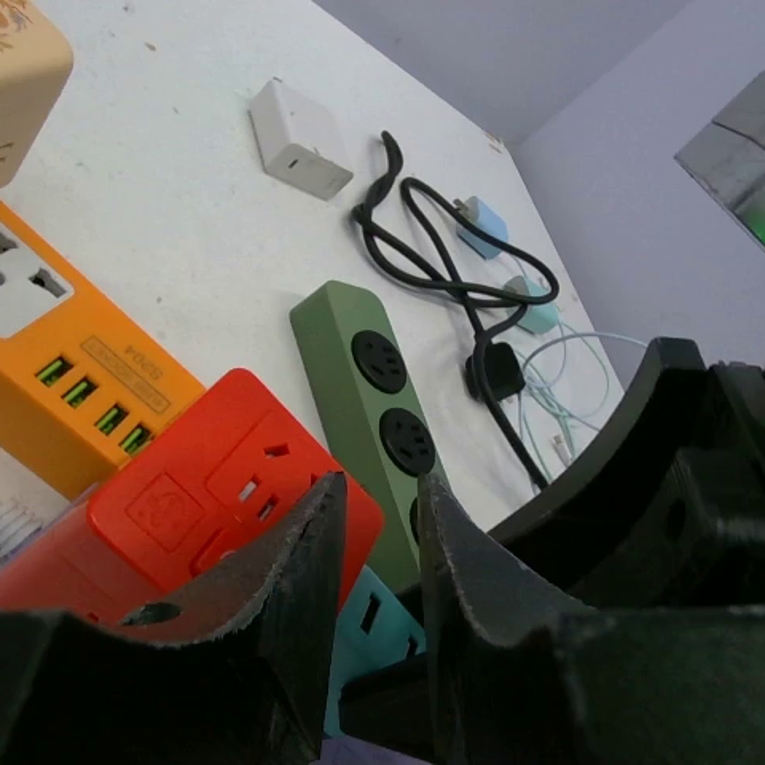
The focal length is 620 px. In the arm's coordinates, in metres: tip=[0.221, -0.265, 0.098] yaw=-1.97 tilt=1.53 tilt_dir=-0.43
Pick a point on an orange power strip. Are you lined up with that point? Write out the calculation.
Orange power strip: pixel (7, 333)
Where the gripper would land, going straight down: (380, 490)
Error right in the image ≈ -0.081 m
Error up in the image ≈ 0.051 m
Image right, in the arm's axes = (cos(yaw), sin(yaw)) = (cos(-1.97), sin(-1.97)) = (-0.389, -0.921)
Image up, in the arm's axes = (-sin(yaw), cos(yaw)) = (0.921, -0.389)
Move = error right × image right + error up × image up = -0.081 × (-0.389, -0.921) + 0.051 × (0.921, -0.389) = (0.078, 0.055) m
New position = tip + move = (0.221, -0.265) + (0.078, 0.055) = (0.299, -0.210) m
Distance to move = √(0.078² + 0.055²) = 0.095 m
Lined up (within 0.02 m)? 0.095 ≥ 0.02, so no
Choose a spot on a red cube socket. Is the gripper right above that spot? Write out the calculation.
Red cube socket: pixel (236, 461)
Where the gripper would land, going straight down: (380, 490)
Error right in the image ≈ -0.030 m
Error up in the image ≈ 0.002 m
Image right, in the arm's axes = (cos(yaw), sin(yaw)) = (cos(-1.97), sin(-1.97)) = (-0.389, -0.921)
Image up, in the arm's axes = (-sin(yaw), cos(yaw)) = (0.921, -0.389)
Move = error right × image right + error up × image up = -0.030 × (-0.389, -0.921) + 0.002 × (0.921, -0.389) = (0.014, 0.027) m
New position = tip + move = (0.221, -0.265) + (0.014, 0.027) = (0.235, -0.238) m
Distance to move = √(0.014² + 0.027²) = 0.030 m
Lined up (within 0.02 m)? 0.030 ≥ 0.02, so no
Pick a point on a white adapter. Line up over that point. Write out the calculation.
White adapter: pixel (303, 152)
Where the gripper would land, going straight down: (380, 490)
Error right in the image ≈ 0.006 m, after correcting for the viewing angle (in raw pixels, the point is left of the landing spot)
Error up in the image ≈ 0.271 m
Image right, in the arm's axes = (cos(yaw), sin(yaw)) = (cos(-1.97), sin(-1.97)) = (-0.389, -0.921)
Image up, in the arm's axes = (-sin(yaw), cos(yaw)) = (0.921, -0.389)
Move = error right × image right + error up × image up = 0.006 × (-0.389, -0.921) + 0.271 × (0.921, -0.389) = (0.247, -0.111) m
New position = tip + move = (0.221, -0.265) + (0.247, -0.111) = (0.468, -0.376) m
Distance to move = √(0.247² + (-0.111)²) = 0.271 m
Lined up to begin with (within 0.02 m)? 0.271 ≥ 0.02, so no
